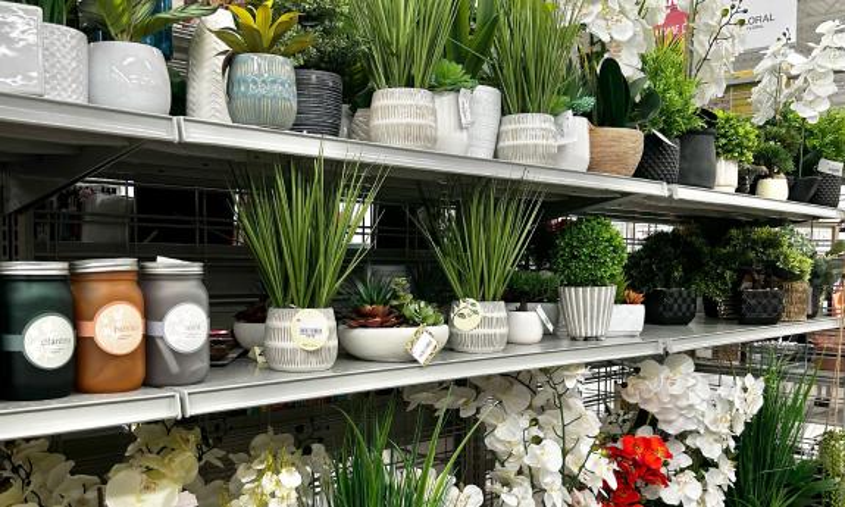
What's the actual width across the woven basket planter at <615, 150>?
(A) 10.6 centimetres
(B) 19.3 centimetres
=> (A) 10.6 centimetres
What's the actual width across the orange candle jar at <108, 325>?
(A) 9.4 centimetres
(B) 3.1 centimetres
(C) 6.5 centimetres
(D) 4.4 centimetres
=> (A) 9.4 centimetres
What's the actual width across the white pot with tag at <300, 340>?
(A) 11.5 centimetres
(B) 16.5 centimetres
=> (A) 11.5 centimetres
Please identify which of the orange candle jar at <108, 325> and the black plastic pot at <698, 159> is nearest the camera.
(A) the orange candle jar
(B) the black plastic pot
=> (A) the orange candle jar
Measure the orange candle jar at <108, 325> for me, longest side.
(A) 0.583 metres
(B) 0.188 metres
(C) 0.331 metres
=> (B) 0.188 metres
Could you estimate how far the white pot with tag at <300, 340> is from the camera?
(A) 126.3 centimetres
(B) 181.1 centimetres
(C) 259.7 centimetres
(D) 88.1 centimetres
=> (B) 181.1 centimetres
